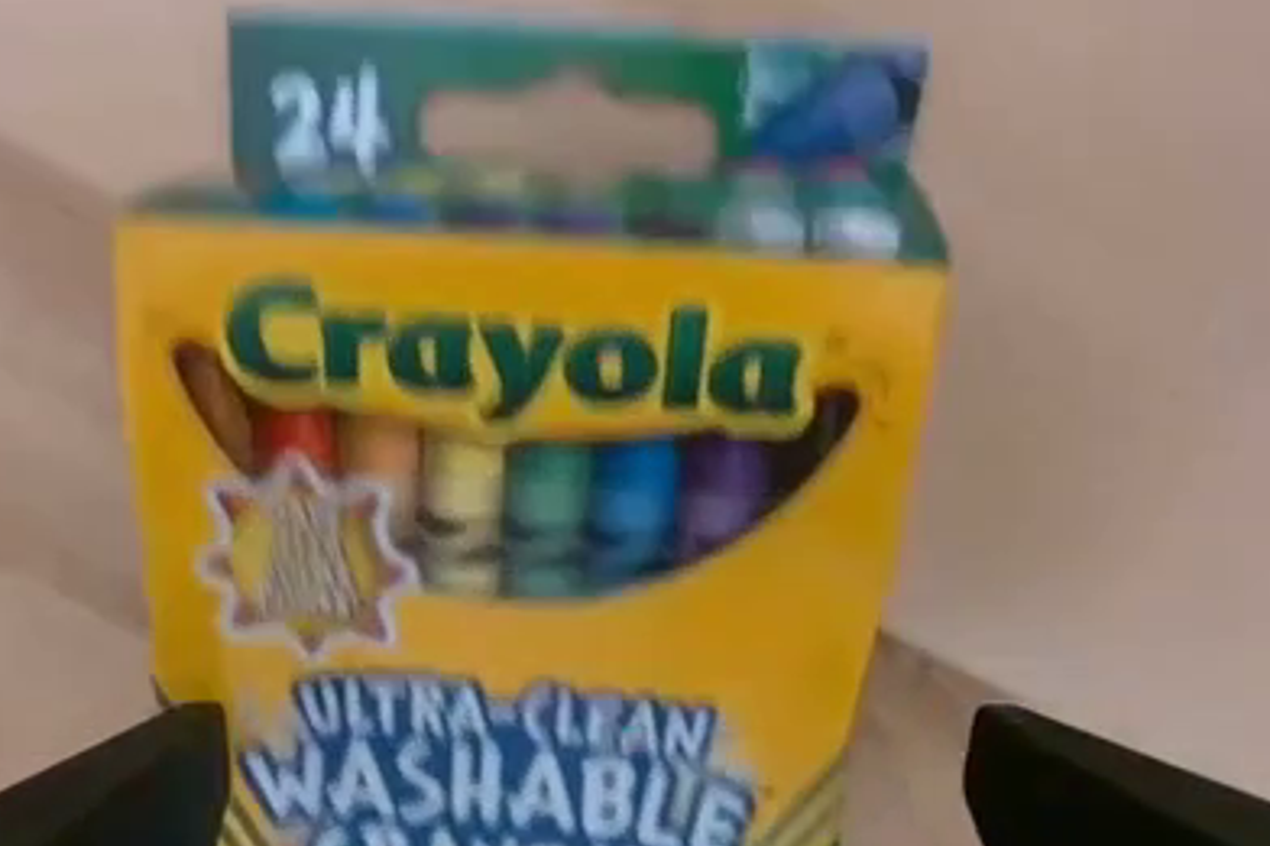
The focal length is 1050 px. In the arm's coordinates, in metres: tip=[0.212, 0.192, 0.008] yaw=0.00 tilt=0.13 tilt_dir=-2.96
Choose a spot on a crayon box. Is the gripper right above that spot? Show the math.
Crayon box: pixel (539, 591)
Spot straight below the gripper: (635, 705)
Offset right in the image: about -0.011 m
Offset up in the image: about 0.013 m
Image right, in the arm's axes = (cos(yaw), sin(yaw)) = (cos(0.00), sin(0.00)) = (1.000, 0.000)
Image up, in the arm's axes = (-sin(yaw), cos(yaw)) = (0.000, 1.000)
Move = offset right * image right + offset up * image up = -0.011 * (1.000, 0.000) + 0.013 * (0.000, 1.000) = (-0.011, 0.013) m
Goal = tip + move = (0.212, 0.192) + (-0.011, 0.013) = (0.201, 0.205) m
Distance to move = sqrt((-0.011)^2 + 0.013^2) = 0.017 m
Lined up (within 0.02 m)? 0.017 < 0.02, so yes
